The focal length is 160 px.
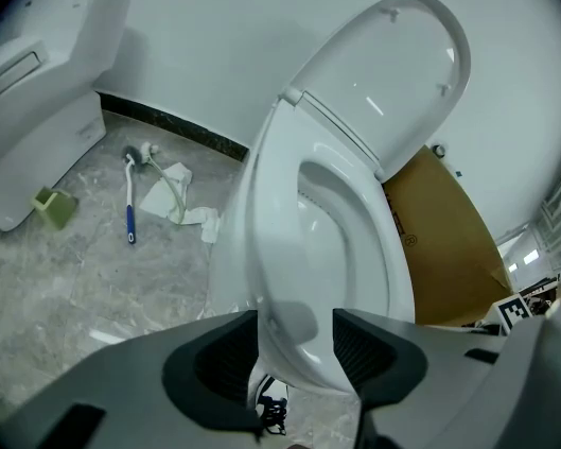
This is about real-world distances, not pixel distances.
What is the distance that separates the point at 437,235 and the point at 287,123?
1.391 ft

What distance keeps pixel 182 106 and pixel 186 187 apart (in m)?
0.395

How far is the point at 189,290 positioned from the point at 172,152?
1.983 ft

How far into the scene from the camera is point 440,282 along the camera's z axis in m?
0.249

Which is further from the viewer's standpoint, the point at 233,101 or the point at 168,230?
the point at 233,101

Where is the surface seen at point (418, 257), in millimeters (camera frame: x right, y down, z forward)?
(345, 79, 314)

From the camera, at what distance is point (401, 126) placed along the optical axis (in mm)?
355

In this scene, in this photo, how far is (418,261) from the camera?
31.2cm

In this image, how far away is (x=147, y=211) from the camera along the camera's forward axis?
47.4cm

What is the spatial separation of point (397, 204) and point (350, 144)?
0.734ft

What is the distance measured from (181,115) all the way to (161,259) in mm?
653

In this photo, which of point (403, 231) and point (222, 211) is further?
point (222, 211)

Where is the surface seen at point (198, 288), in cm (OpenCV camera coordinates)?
(-25.7, 19.4, 45.4)

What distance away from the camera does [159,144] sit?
62.0cm

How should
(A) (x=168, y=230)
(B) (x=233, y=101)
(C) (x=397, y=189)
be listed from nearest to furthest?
(C) (x=397, y=189)
(A) (x=168, y=230)
(B) (x=233, y=101)

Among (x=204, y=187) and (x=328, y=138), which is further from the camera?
(x=204, y=187)

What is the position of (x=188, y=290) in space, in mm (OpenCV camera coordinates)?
(-284, 195, 435)

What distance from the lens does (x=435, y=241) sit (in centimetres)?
28.9

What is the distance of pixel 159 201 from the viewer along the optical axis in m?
0.510

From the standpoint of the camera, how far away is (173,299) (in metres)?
0.398

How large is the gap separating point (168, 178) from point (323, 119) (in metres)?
0.583

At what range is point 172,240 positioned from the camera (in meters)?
0.480

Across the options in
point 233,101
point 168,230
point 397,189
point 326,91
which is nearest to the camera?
point 326,91
